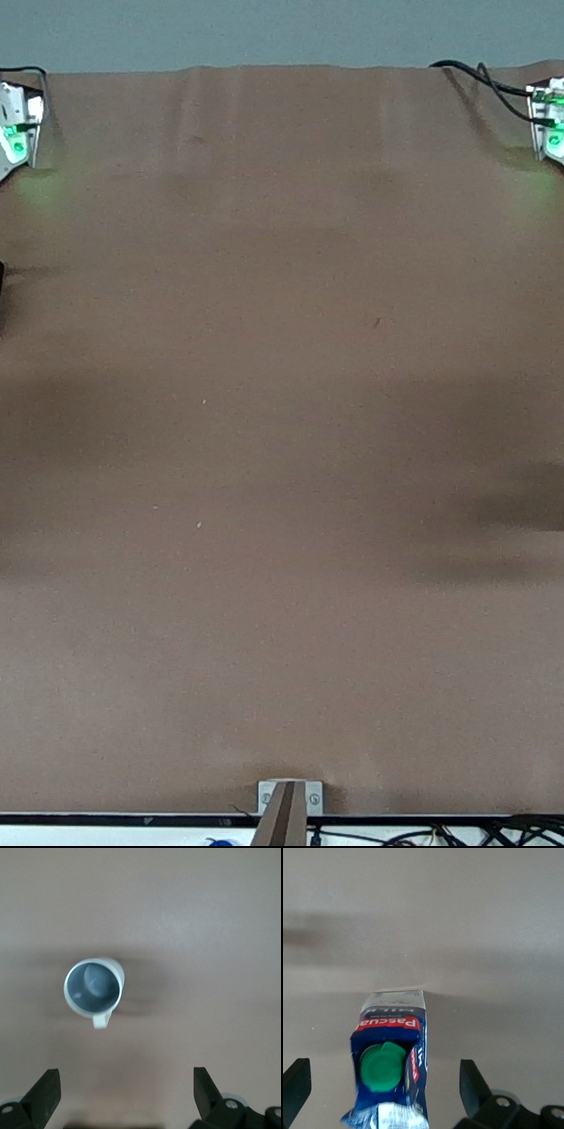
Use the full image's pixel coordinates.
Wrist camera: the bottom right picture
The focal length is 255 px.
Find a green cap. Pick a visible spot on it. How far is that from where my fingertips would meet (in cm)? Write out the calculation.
Where the fingertips would meet: pixel (384, 1074), depth ≈ 16.4 cm
Green cap: pixel (381, 1066), depth ≈ 17.6 cm
Ahead = object depth − fingertip depth = 17.6 − 16.4 = 1.2 cm
Right of the fingertips ≈ -0.4 cm
Down from the fingertips ≈ -0.1 cm
Total distance = √(ahead² + right² + down²) = √(1.2² + (-0.4)² + (-0.1)²) = 1.3 cm
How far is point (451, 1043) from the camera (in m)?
0.381
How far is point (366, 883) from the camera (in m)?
0.347
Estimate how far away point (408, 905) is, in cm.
35.1
